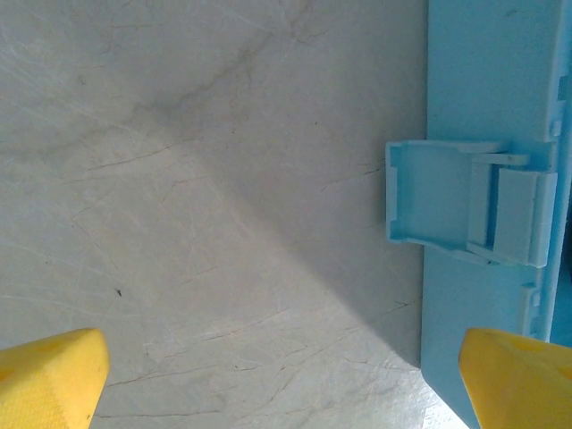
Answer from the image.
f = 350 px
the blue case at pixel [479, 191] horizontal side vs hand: right
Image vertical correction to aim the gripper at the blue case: up
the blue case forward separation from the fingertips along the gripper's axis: 2 in
